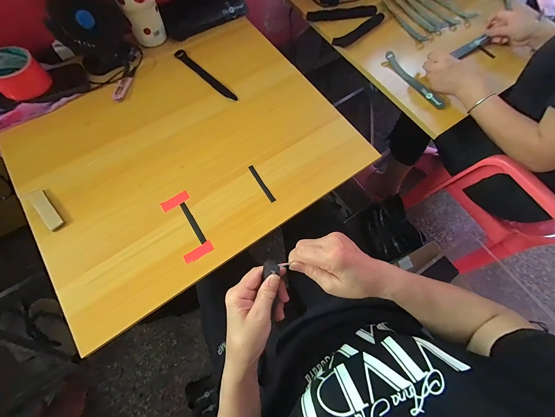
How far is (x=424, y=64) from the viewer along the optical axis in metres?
0.594

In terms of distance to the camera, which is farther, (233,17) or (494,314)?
(233,17)

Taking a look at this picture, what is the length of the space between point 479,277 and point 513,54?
32.89 inches

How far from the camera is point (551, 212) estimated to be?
512 millimetres

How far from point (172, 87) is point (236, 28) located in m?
0.249

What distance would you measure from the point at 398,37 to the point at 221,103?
536mm

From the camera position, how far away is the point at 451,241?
100.8 centimetres

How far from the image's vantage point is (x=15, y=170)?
0.435m

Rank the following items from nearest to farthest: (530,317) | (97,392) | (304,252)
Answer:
(304,252), (97,392), (530,317)

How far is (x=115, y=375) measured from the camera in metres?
0.812

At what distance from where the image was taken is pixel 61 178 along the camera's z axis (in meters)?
0.435

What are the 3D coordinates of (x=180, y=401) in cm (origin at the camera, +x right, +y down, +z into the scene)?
(-31.5, 62.5, 78.3)

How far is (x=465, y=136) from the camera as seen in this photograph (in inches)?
24.77

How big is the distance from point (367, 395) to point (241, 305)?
16.5 cm

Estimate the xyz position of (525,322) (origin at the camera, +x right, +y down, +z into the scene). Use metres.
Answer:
(0.328, 0.151, 0.321)

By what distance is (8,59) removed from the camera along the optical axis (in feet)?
1.506

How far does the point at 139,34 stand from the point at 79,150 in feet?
0.981

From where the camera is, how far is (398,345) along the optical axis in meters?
0.295

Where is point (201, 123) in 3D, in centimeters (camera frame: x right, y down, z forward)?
(-16.2, -18.1, 51.5)

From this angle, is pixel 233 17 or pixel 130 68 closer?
pixel 130 68

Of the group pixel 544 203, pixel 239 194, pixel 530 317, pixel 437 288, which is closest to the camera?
pixel 437 288

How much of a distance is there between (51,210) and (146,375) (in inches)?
27.12

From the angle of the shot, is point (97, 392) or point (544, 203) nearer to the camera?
point (544, 203)
